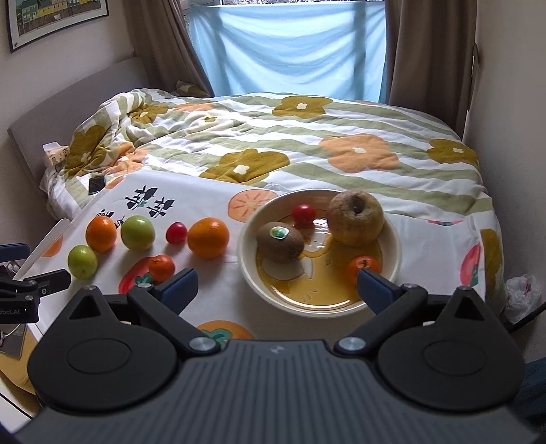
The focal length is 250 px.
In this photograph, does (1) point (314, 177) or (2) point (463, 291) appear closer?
(2) point (463, 291)

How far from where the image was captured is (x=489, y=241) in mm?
466

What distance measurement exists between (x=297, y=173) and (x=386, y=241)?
0.49m

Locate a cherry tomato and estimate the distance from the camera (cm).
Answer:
[304,213], 34.8 cm

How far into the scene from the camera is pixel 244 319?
0.27 meters

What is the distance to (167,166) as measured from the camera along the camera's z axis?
920 millimetres

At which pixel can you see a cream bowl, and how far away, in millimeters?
(392,236), 297 millimeters

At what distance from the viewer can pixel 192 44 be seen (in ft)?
4.83

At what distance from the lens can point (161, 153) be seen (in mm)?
1006

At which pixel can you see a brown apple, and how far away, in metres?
[355, 218], 0.286 metres

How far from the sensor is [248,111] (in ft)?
3.94

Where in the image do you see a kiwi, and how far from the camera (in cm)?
(279, 241), 29.5 cm

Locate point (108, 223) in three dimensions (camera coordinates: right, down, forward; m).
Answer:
(-0.269, 0.022, 0.346)

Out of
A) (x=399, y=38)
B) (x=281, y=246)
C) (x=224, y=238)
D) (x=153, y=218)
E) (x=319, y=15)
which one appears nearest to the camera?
(x=281, y=246)

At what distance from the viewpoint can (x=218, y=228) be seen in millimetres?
322

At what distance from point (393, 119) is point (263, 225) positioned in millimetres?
953

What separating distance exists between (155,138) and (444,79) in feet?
5.10

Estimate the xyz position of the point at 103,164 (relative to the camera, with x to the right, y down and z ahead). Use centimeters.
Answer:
(-78.2, -20.6, 95.1)

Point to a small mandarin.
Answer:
(362,266)

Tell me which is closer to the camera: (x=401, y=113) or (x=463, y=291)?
(x=463, y=291)

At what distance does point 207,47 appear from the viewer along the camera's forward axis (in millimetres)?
1477

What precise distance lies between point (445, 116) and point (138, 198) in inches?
59.29

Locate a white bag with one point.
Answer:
(521,293)
